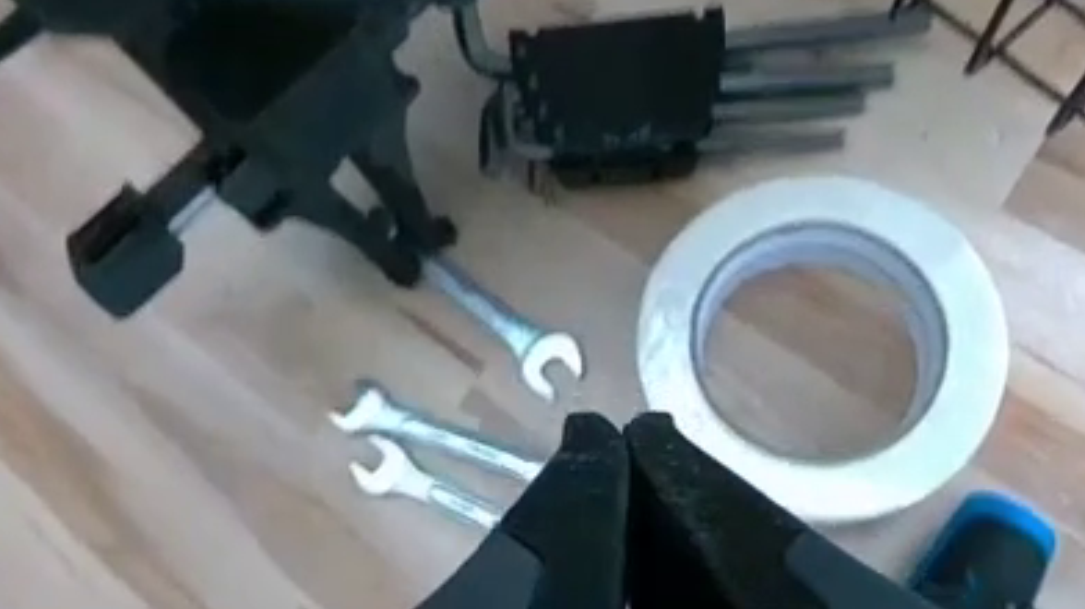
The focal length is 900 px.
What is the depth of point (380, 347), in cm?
35.9
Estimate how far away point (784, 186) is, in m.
0.309
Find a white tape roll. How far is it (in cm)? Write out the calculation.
Pixel: (804, 222)
Opposite edges: (681, 233), (979, 445)
Apparent size = √((979 − 681)² + (445 − 233)²) = 366 px
Physical size ≈ 11.5 cm
Distance = focal length × physical size ÷ apparent size = 900 × 11.5 ÷ 366 = 28.3 cm
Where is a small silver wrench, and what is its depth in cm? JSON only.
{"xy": [397, 477], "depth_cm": 34.2}
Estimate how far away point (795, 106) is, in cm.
34.8
